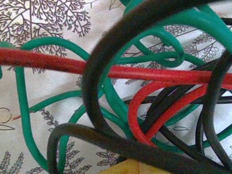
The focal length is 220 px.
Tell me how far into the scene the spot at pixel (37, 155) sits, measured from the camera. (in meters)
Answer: 0.099 meters.
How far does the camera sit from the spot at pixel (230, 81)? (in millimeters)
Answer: 66 millimeters.
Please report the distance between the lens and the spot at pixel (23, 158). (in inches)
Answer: 3.9 inches.
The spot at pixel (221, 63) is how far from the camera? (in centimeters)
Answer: 6.2 centimeters.
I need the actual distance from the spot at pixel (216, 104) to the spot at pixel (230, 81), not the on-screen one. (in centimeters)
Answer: 4.0 centimeters.
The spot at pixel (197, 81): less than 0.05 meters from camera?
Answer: No.
